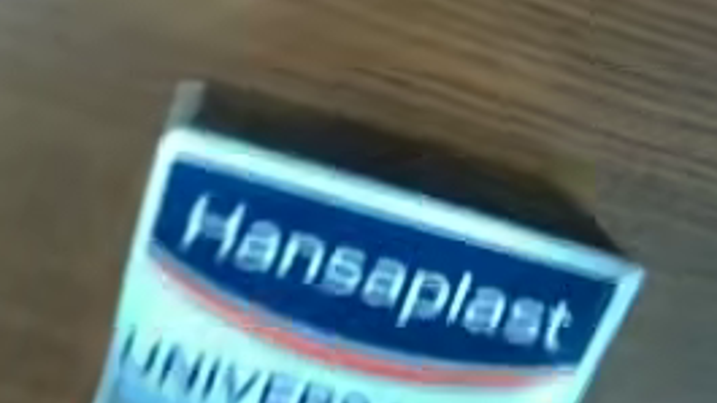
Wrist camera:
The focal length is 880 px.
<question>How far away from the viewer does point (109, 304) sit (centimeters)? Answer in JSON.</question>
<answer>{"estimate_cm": 18.3}</answer>
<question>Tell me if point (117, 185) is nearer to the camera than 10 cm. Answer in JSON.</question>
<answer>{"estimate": false}</answer>
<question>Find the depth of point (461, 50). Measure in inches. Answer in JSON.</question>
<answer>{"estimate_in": 6.6}</answer>
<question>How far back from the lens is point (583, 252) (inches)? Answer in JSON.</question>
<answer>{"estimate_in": 5.6}</answer>
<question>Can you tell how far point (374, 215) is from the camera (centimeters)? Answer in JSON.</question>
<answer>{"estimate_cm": 13.8}</answer>
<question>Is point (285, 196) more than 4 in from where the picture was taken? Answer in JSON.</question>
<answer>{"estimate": true}</answer>
